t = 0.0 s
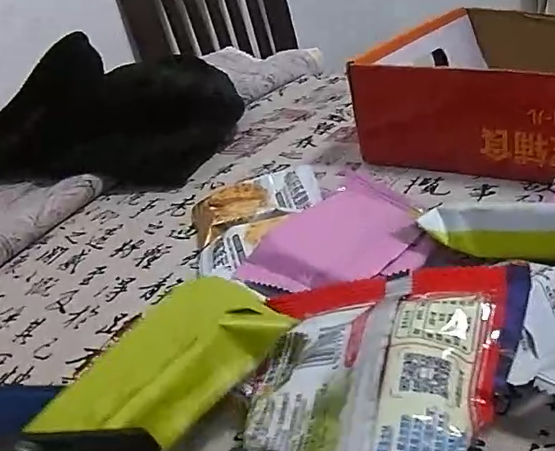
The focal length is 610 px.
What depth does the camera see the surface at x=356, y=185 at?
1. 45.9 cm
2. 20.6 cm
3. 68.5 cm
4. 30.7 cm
4.
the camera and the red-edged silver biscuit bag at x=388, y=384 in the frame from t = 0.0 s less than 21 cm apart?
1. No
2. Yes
2.
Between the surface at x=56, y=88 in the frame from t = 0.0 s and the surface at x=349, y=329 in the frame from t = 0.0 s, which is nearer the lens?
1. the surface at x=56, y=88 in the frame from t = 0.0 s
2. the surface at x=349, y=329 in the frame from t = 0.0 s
2.
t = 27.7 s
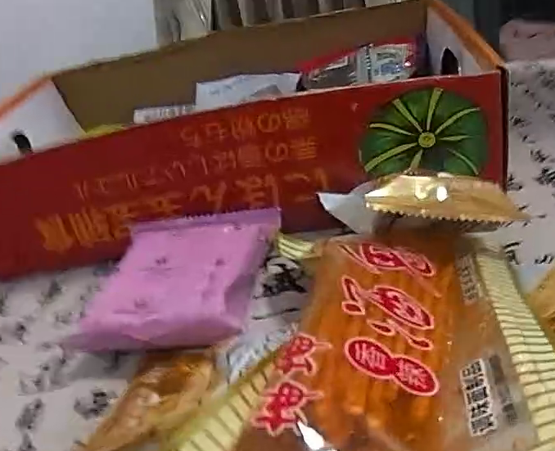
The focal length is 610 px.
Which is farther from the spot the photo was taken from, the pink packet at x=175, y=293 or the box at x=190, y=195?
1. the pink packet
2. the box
2.
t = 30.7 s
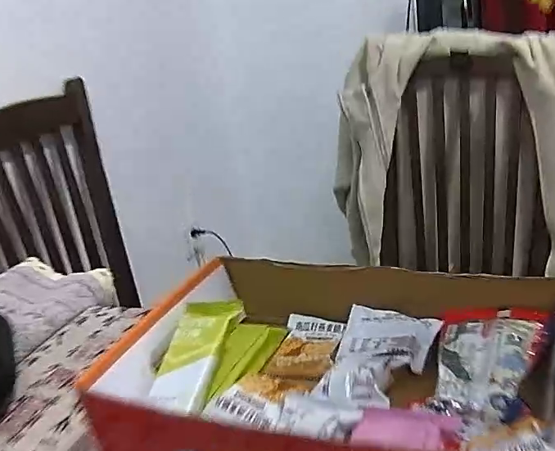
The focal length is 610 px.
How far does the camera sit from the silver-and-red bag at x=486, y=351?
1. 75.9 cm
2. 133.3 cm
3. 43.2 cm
3.
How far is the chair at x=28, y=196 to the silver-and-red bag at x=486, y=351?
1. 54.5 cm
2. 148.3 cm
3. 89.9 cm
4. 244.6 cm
3.
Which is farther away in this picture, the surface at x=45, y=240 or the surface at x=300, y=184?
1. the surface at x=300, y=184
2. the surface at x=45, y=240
1.
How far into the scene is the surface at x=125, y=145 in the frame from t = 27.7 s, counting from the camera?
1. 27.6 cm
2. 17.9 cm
1.
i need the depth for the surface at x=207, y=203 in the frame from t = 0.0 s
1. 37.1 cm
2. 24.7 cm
1.
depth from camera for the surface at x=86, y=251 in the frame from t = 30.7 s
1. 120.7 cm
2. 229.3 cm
1.
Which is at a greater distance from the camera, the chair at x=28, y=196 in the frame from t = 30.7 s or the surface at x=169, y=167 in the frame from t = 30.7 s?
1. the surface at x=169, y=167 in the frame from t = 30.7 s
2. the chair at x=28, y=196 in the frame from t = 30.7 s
1.
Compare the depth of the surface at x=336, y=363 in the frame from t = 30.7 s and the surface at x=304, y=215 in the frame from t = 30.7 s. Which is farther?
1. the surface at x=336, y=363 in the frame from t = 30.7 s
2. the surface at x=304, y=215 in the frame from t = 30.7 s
2.
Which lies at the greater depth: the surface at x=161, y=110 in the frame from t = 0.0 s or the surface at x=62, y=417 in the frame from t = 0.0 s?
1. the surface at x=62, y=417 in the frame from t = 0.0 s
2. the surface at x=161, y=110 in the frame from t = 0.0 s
2.
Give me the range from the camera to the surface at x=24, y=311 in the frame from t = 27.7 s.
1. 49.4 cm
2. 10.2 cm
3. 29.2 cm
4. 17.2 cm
3.
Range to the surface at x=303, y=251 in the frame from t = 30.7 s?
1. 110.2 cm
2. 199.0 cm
2.
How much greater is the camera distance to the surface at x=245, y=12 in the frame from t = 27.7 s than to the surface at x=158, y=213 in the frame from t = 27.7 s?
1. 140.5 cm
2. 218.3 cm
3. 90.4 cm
3.
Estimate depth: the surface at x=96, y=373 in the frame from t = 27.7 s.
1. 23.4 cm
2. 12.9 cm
1.
